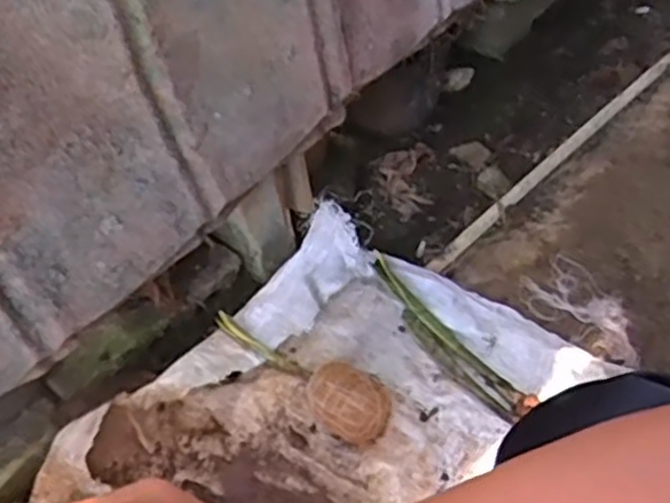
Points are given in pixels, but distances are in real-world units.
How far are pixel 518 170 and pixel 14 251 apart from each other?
755 millimetres

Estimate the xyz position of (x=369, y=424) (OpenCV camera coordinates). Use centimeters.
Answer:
(3.8, 18.9, 83.1)

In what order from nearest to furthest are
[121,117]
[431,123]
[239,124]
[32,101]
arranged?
[32,101]
[121,117]
[239,124]
[431,123]

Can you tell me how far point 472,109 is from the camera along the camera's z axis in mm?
1256

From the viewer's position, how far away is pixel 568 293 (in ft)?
3.22

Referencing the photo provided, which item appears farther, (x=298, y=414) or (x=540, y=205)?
(x=540, y=205)

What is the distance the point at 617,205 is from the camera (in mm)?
1080

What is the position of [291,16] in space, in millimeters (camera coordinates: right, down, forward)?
(-41, -227, 756)

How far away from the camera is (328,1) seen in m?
0.78

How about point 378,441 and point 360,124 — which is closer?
point 378,441

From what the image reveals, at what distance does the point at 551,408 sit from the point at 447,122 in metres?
0.83

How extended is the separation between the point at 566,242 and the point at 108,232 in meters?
0.64

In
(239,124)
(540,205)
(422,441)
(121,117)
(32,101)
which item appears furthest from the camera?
(540,205)

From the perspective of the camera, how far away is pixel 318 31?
30.92 inches

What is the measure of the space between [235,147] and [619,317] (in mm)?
519

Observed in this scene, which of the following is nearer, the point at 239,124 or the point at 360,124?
the point at 239,124

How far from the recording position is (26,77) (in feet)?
1.92

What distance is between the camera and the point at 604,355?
2.975 ft

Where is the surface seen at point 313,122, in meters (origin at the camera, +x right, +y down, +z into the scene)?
(-0.023, -0.138, 0.830)

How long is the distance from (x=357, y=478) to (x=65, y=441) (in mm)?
311

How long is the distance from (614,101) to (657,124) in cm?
7.6

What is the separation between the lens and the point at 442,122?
1224 millimetres

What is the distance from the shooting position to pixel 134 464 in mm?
861
